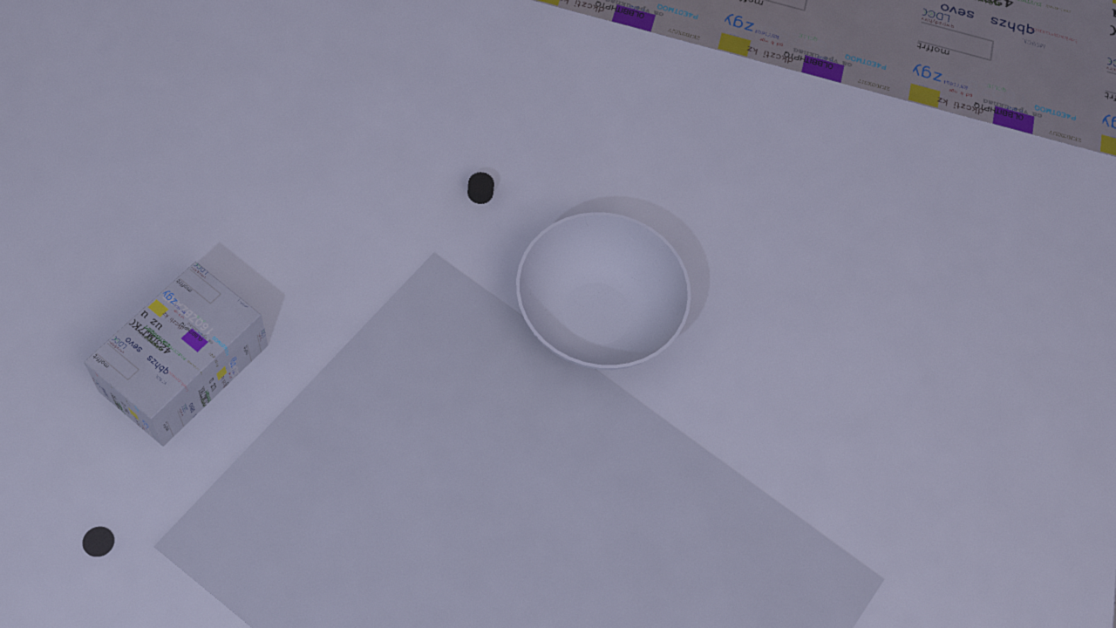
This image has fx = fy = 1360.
Query: What's the range from the camera to the cap @ <480, 187>? I need it in meters.
Result: Its depth is about 1.29 m.
Query: How long would a straight line from the coin @ <98, 542> to the cap @ <480, 187> be? I need it in meters.
Result: approx 0.46 m
Query: Taking depth into account, what's the distance between the spot at <614, 336> and the bowl @ <603, 290>? I need it in meters.
Result: roughly 0.05 m
Query: Estimate depth: the spot at <643, 298>. I need it in meters.
Result: It's about 1.26 m away.
Query: Find the depth of the coin @ <98, 542>. I need it in meters.
Result: I'd estimate 1.12 m.
Query: depth of the box @ <178, 353>
I need it in meters.
Result: 1.13 m from the camera.
Query: Does the bowl @ <603, 290> sit beyond the 0.56 m mark from the camera?
Result: yes
Query: Depth to the spot at <622, 280>, please. I need it in meters.
Result: The spot at <622, 280> sits about 1.27 m away.
